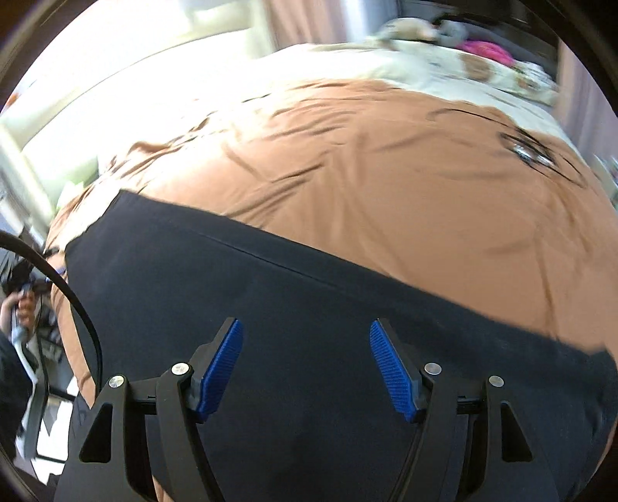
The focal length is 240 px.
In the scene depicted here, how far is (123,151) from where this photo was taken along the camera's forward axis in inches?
24.17

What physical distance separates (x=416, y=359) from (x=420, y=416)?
0.078ft

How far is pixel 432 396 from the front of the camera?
0.188ft

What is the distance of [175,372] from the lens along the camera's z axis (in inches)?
2.66

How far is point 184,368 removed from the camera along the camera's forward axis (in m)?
0.070

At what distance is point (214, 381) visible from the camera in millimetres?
72

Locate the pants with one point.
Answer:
[309, 309]

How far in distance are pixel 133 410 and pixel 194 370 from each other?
0.032 m

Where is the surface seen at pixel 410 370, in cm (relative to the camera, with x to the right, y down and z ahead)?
(3.7, 4.0, 7.2)

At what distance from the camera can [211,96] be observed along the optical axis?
0.606 meters

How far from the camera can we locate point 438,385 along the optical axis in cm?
6.1

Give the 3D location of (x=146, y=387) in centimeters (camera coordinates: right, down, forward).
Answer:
(-5.9, 4.8, 6.2)

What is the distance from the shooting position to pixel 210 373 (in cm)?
7.0
